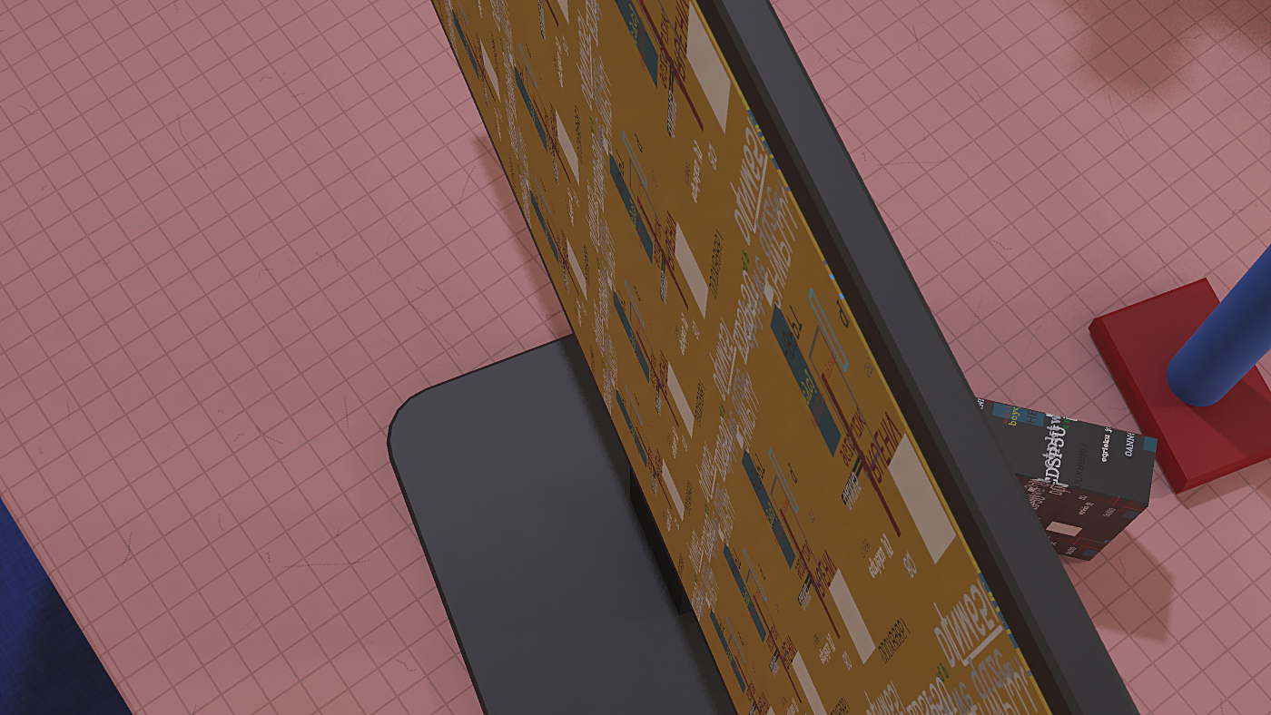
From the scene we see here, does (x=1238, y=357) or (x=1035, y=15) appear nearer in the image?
(x=1238, y=357)

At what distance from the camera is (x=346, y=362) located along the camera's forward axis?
723 millimetres

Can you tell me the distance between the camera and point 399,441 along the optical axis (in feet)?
2.293

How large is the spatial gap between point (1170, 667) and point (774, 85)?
51.2 cm

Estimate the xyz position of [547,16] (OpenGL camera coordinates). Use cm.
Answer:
(-2.1, 8.2, -38.5)

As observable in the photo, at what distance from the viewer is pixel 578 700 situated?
0.658m

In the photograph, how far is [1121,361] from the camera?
0.707 m

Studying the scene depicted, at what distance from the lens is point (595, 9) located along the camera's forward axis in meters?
0.328

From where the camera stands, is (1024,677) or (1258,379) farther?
(1258,379)

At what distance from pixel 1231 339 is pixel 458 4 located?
0.332m

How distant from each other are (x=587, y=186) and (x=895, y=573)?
18.8cm

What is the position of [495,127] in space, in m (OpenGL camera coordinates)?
(-0.051, 0.083, -0.576)

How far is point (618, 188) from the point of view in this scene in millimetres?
377

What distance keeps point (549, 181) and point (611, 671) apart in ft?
0.830

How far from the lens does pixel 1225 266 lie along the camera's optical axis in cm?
74.2

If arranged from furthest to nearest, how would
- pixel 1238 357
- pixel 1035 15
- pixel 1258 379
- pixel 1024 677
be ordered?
pixel 1035 15, pixel 1258 379, pixel 1238 357, pixel 1024 677

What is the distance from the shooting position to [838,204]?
22.9cm

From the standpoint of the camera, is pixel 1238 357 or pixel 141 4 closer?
pixel 1238 357

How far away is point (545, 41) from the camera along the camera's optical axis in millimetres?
402

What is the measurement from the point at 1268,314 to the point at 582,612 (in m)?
0.298

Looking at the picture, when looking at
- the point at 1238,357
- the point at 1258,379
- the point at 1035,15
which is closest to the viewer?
the point at 1238,357

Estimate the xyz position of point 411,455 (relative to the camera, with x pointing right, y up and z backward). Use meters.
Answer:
(-0.098, -0.043, -0.696)
